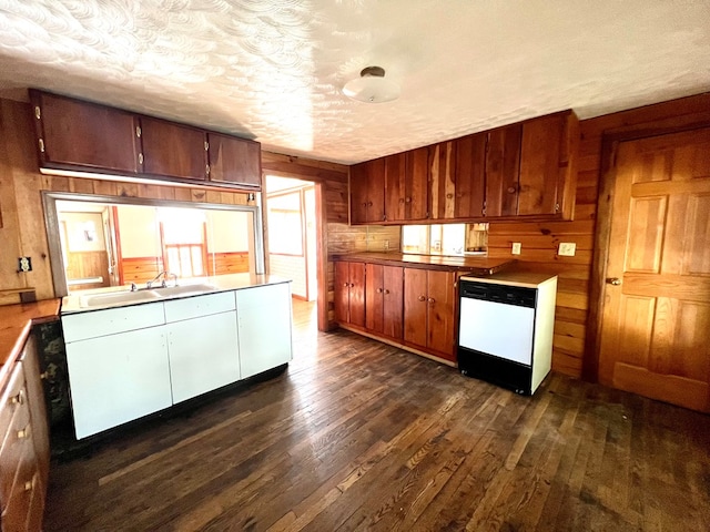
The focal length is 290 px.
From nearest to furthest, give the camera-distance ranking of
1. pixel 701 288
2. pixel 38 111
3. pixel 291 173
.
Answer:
pixel 38 111
pixel 701 288
pixel 291 173

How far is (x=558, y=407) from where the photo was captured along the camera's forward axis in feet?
7.38

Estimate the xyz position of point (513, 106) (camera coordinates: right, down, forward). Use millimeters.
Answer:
(1179, -1187, 2182)

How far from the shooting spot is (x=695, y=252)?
83.2 inches

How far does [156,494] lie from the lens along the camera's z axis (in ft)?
5.02

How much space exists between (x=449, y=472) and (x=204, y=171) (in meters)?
2.76

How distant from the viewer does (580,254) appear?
2568 millimetres

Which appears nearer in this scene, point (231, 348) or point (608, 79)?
point (608, 79)

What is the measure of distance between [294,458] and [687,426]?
2.68 meters

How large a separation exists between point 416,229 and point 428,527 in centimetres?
333

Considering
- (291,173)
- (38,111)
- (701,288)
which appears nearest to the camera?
(38,111)

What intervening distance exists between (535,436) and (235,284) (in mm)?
2565

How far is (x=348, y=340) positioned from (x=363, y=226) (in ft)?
5.34

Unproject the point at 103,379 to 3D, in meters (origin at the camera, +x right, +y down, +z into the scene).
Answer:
(-1.60, 0.72, 1.86)

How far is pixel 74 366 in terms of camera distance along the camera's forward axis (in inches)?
69.6

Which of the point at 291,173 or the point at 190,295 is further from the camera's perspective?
the point at 291,173

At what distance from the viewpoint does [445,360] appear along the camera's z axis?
297 cm

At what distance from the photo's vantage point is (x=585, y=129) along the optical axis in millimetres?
2469

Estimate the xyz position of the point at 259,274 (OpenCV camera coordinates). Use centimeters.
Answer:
(-105, 9, 321)

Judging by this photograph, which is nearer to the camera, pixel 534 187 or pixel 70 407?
pixel 70 407

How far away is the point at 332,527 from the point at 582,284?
266 cm

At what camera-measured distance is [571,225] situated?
102 inches

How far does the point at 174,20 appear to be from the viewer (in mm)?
1225
